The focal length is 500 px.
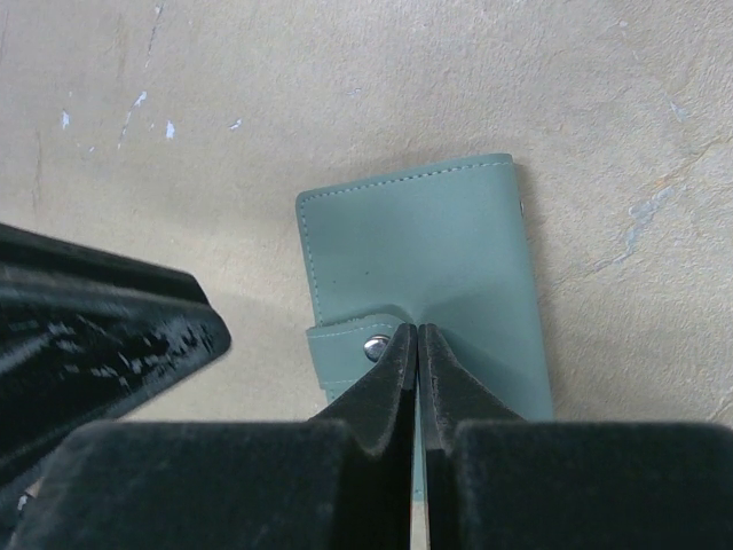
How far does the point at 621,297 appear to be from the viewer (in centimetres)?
13.6

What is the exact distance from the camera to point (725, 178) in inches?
4.70

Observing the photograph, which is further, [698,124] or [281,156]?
[281,156]

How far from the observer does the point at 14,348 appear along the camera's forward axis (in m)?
0.099

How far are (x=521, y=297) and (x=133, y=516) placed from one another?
0.397 feet

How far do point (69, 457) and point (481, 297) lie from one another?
0.120 m

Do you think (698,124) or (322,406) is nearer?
(698,124)

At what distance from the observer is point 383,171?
17.1 cm

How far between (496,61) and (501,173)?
37 mm

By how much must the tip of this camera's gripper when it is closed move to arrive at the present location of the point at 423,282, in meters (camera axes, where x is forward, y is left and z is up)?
(0.002, -0.002, 0.015)

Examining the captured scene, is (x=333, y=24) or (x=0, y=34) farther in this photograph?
(x=0, y=34)

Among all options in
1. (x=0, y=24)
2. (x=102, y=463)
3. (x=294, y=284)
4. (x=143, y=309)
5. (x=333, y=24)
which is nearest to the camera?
(x=102, y=463)

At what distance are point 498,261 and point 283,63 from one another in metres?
0.110

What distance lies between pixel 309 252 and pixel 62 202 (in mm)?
166

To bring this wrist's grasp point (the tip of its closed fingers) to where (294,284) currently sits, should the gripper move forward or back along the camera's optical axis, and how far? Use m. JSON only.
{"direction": "forward", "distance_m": 0.047}

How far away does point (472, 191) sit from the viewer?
5.50 inches

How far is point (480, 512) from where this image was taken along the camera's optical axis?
3.0 cm

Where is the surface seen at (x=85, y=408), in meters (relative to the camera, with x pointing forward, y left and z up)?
(0.109, 0.058, -0.028)

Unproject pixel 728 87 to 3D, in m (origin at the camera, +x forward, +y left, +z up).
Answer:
(0.117, -0.092, 0.048)

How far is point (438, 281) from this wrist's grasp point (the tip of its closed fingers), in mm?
17

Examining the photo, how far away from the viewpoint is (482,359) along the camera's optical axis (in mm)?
144

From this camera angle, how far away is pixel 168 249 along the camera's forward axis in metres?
0.229

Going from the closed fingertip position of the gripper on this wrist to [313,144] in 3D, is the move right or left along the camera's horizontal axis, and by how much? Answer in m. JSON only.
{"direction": "left", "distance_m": 0.034}

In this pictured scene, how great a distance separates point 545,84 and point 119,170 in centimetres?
19.1

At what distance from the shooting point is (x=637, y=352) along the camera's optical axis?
135 millimetres

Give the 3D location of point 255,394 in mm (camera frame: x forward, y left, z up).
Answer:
(215, 46, -50)

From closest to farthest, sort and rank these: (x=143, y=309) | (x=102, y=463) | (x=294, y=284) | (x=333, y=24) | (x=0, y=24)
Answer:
(x=102, y=463)
(x=143, y=309)
(x=333, y=24)
(x=294, y=284)
(x=0, y=24)
